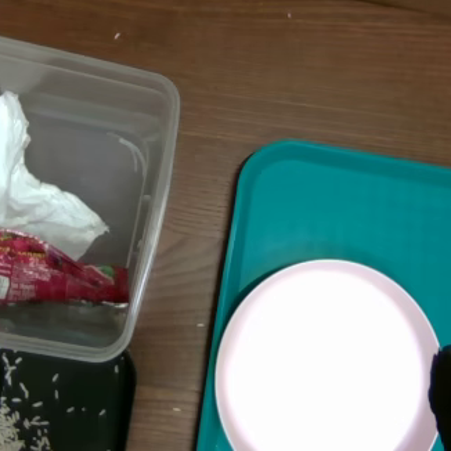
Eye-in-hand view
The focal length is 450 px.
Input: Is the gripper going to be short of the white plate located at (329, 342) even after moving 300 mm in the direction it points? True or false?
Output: False.
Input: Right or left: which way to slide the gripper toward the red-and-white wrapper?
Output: Left.
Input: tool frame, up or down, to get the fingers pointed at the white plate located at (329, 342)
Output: Down.
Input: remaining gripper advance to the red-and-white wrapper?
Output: 202 mm.
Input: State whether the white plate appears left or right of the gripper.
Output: Right.
